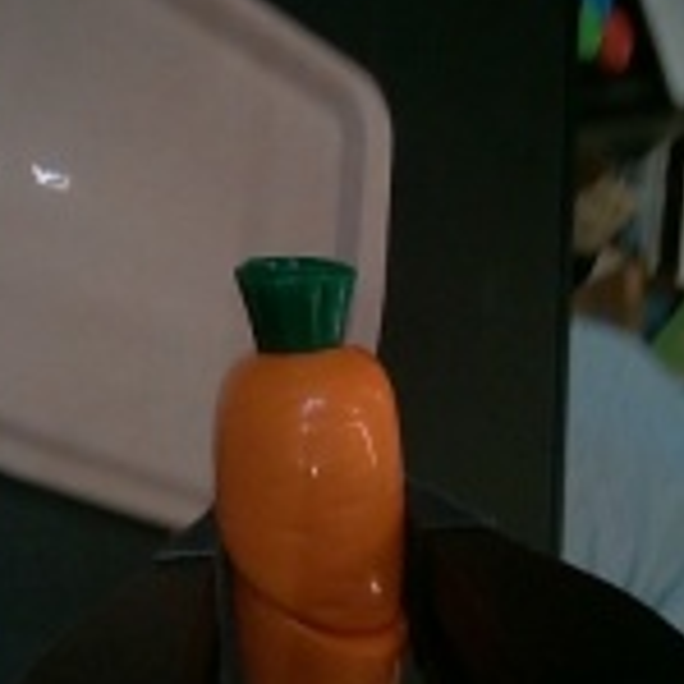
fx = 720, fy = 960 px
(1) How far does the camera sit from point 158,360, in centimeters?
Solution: 27.1 centimeters.
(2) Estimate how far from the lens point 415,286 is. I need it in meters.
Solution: 0.340 meters.
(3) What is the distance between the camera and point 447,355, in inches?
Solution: 13.5 inches.
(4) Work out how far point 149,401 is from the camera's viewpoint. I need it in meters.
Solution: 0.267 meters.
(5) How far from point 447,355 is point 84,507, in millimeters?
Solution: 174 millimeters.
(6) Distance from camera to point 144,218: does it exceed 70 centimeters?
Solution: No.
